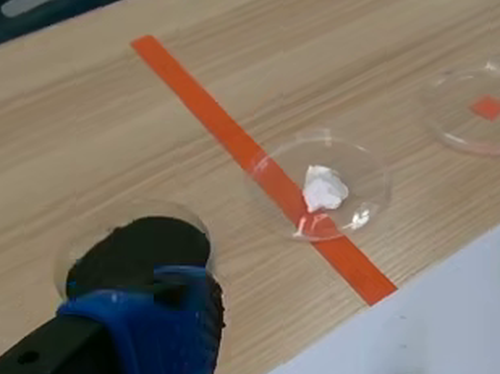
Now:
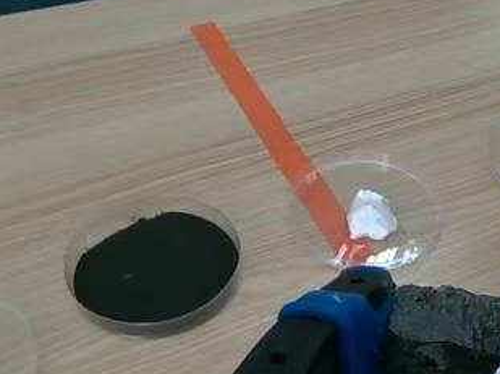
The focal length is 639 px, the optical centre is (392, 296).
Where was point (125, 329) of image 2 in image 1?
hidden
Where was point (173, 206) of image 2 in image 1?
[143, 211]
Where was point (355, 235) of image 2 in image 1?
[312, 208]
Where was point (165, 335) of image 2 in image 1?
hidden
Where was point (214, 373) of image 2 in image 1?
hidden
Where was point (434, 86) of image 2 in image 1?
[365, 58]
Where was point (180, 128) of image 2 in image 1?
[137, 139]
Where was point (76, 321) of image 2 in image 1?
hidden
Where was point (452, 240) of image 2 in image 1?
[401, 197]
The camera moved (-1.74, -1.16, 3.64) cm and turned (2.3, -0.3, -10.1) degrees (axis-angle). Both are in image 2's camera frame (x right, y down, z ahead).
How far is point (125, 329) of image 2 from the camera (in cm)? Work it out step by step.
Same point in image 1: hidden, so can't triangulate
Estimated depth ≈ 31.1 cm
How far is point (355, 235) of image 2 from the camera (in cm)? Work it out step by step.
Same point in image 1: (312, 208)
Lens distortion: small
With the camera's turn undone = (312, 208) rotated by (-2.3, 0.3, 10.1) degrees = (330, 222)
Shift in x = 330 − 355 = -25 px
Pixels from centre = 330 − 392 = -62 px
Depth = (focal length × move right − pixels from centre × move ahead) / shift = (639 × (-1.74) − (-62) × 3.64) / (-25) = (-1111.86 − (-225.68)) / (-25) = -886.18 / (-25) = 35.4 cm
